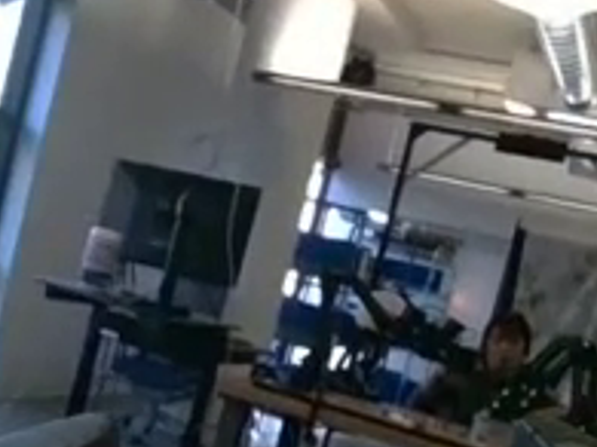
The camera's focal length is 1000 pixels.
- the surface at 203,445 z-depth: 3.55 m
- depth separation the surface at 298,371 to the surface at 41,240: 1.82 m
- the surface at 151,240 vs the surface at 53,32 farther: the surface at 53,32
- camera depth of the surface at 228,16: 6.21 m
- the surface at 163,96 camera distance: 5.86 m
